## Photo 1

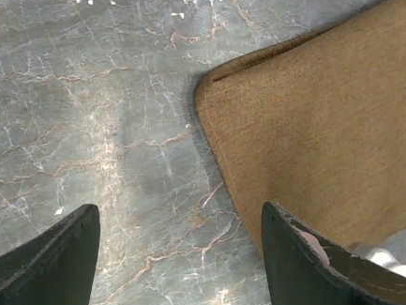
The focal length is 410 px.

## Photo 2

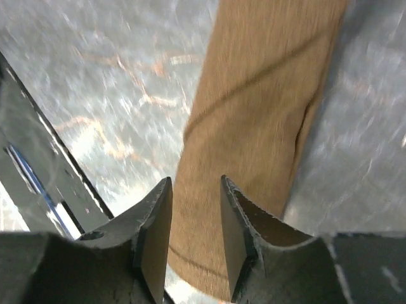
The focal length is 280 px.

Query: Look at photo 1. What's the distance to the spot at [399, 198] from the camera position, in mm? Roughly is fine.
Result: 431 millimetres
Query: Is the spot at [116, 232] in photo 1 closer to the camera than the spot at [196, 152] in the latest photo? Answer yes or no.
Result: no
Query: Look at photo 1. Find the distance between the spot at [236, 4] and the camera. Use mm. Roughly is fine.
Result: 288 millimetres
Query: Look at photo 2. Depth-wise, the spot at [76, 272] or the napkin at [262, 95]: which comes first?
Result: the spot at [76, 272]
